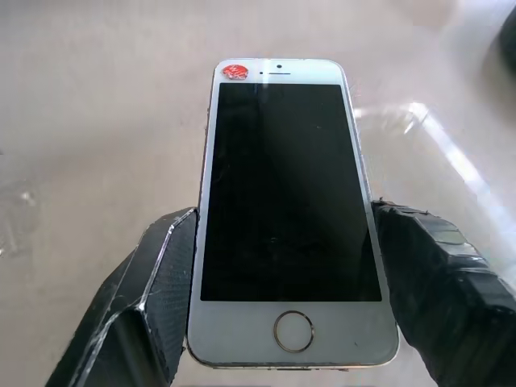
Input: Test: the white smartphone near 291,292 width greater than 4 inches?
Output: no
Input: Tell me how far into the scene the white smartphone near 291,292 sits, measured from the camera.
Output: 0.088 meters, roughly.
